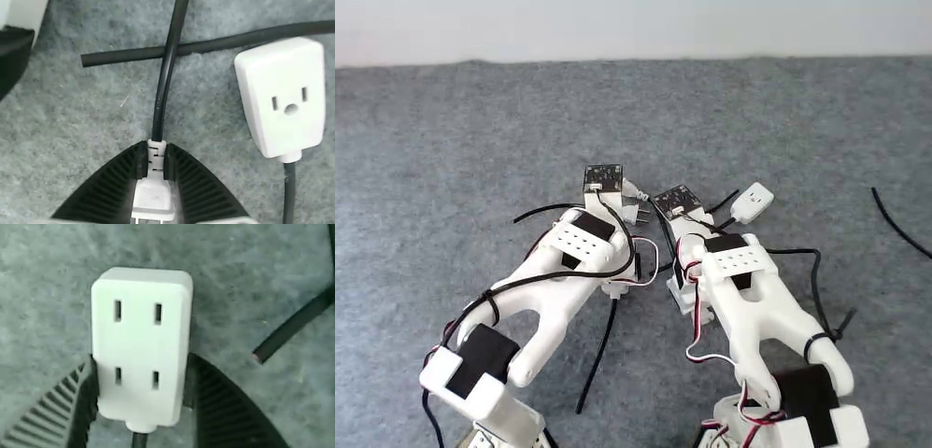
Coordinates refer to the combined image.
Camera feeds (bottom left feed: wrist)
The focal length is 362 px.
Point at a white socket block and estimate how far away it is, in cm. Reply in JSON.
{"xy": [142, 342], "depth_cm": 10.9}
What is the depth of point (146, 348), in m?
0.110
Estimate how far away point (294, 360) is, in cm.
13.8
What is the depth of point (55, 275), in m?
0.122
